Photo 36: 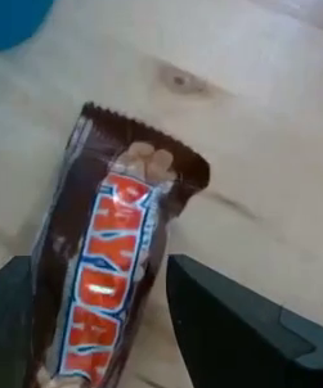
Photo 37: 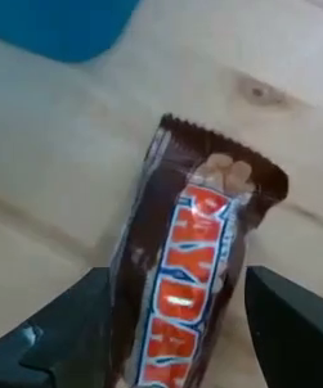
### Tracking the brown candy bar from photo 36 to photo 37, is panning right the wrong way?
no

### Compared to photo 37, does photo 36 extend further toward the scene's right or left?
right

